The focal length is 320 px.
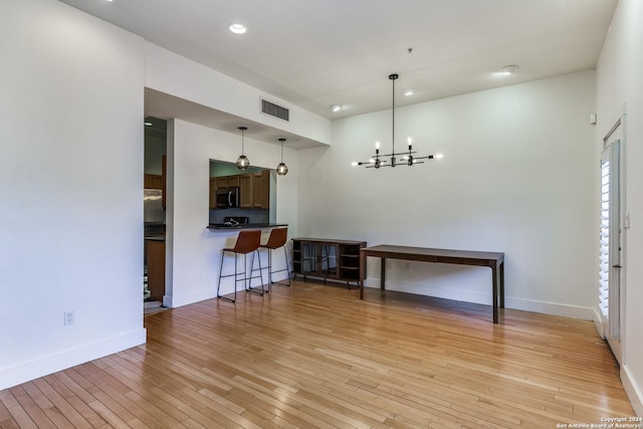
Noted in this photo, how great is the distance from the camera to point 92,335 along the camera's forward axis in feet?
9.48

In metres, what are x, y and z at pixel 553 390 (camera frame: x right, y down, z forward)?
(1.69, 1.28, 2.35)

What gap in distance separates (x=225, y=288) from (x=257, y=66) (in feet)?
10.8

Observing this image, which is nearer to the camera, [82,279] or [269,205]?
[82,279]

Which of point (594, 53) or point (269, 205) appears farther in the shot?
point (269, 205)

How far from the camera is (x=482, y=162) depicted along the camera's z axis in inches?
180

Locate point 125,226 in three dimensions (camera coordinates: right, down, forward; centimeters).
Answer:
(-189, 12, 310)

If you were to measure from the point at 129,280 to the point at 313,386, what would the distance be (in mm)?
2066

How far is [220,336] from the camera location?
338cm

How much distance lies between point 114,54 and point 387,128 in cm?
389

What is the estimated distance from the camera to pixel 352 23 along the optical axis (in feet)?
9.68

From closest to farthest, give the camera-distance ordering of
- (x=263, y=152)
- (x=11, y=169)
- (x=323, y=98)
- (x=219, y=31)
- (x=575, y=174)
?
1. (x=11, y=169)
2. (x=219, y=31)
3. (x=575, y=174)
4. (x=323, y=98)
5. (x=263, y=152)

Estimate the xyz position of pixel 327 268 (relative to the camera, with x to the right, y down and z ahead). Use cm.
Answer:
(10, 100, 592)

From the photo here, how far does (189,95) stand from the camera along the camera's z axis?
12.0ft

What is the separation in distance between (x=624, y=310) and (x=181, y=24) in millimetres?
4351

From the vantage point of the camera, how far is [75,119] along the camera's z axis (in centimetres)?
276

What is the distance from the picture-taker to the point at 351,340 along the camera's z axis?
3.29m

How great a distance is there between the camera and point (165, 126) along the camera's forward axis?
590 cm

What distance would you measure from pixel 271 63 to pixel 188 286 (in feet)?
10.5

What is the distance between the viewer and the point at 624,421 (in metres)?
1.99

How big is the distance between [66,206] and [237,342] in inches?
76.6

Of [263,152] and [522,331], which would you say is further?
[263,152]

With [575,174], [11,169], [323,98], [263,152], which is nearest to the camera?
[11,169]
